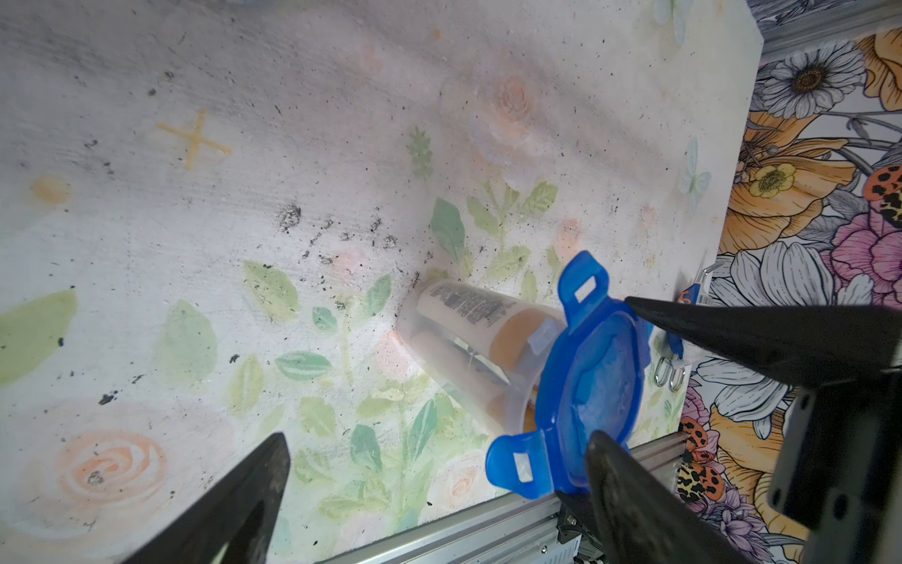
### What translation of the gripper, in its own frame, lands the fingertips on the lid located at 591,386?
Right by 69 mm, then down by 21 mm, then forward by 45 mm.

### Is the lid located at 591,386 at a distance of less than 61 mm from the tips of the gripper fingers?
No.

